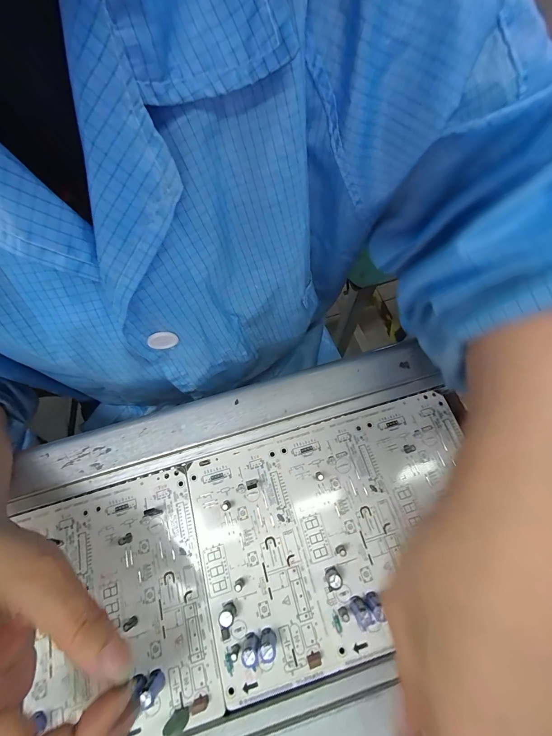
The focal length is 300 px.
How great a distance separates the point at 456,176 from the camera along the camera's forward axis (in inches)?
7.03

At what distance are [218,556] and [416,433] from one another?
0.185 metres

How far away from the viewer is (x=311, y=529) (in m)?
0.231

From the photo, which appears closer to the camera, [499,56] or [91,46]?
[91,46]

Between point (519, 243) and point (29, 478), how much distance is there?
13.74 inches

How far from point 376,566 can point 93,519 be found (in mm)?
218

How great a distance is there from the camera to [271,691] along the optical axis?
0.644 feet

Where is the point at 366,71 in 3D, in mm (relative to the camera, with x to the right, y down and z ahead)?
(45, -148, 151)

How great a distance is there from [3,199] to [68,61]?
0.199 feet

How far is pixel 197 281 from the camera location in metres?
0.184

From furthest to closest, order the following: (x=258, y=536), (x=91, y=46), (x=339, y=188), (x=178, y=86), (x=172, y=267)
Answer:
1. (x=258, y=536)
2. (x=339, y=188)
3. (x=172, y=267)
4. (x=178, y=86)
5. (x=91, y=46)

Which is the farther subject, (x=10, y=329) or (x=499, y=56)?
(x=10, y=329)

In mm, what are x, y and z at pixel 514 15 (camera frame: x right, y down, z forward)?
(111, -164, 141)

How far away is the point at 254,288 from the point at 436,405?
0.607 ft

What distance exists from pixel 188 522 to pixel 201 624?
65 mm

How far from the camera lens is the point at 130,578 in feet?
0.722

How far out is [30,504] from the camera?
0.772 feet

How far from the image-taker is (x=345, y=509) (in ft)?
0.772

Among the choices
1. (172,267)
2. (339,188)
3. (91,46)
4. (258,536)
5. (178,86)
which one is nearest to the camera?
(91,46)

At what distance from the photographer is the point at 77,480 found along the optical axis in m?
0.238

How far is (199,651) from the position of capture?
0.204 metres

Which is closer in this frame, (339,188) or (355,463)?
(339,188)

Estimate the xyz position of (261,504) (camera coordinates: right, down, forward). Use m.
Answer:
(-0.011, 0.108, 0.238)
